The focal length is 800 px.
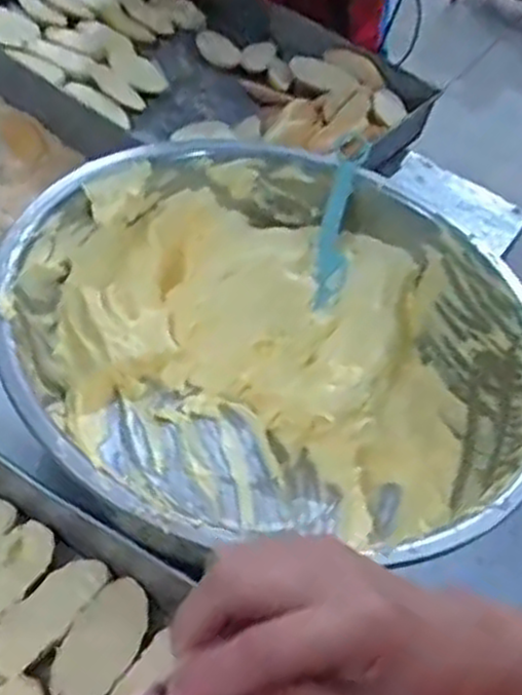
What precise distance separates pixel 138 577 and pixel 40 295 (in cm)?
22.0

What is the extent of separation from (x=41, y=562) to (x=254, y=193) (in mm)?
360

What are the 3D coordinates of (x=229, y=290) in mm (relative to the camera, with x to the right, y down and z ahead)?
(-27, -48, 679)

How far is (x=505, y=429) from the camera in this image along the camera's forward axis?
58.3 centimetres

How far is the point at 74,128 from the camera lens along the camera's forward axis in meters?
0.855

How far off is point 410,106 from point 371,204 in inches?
13.43

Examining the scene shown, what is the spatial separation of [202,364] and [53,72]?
44.4cm

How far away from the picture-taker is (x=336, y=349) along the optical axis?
65.7cm

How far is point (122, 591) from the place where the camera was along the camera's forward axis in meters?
0.509

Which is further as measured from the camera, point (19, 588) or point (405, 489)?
point (405, 489)

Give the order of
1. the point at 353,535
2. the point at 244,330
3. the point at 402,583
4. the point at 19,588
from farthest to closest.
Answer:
the point at 244,330
the point at 353,535
the point at 19,588
the point at 402,583

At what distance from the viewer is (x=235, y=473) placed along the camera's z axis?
2.046ft

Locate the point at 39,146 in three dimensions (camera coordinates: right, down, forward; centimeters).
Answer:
(-22.8, -20.6, 82.7)

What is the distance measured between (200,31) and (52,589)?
2.601ft

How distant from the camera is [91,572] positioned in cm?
51.9

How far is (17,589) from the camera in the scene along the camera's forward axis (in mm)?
500

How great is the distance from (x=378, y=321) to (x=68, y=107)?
413mm

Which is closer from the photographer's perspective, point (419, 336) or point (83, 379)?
point (83, 379)

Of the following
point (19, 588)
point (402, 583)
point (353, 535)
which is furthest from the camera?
point (353, 535)

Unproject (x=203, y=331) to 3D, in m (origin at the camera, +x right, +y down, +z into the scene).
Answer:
(-0.048, -0.013, 0.672)

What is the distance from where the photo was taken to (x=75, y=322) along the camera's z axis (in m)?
0.632

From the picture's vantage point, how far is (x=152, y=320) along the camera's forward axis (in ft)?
2.184
